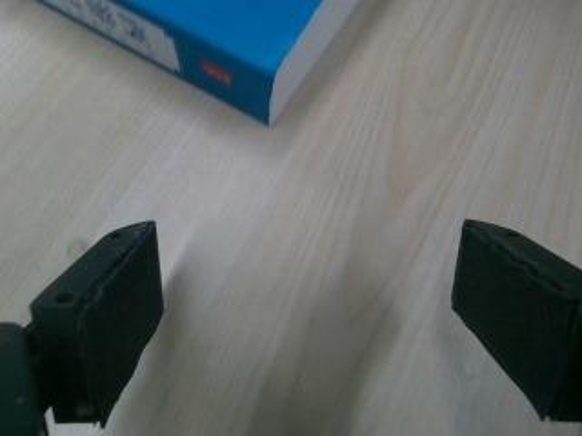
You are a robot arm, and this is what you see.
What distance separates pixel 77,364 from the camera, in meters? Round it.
0.06 meters
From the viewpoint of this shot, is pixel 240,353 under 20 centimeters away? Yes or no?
Yes
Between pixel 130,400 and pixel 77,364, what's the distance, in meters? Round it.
0.05 meters
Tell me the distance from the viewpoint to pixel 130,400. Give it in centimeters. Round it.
10 centimeters
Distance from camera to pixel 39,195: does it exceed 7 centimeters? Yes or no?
Yes
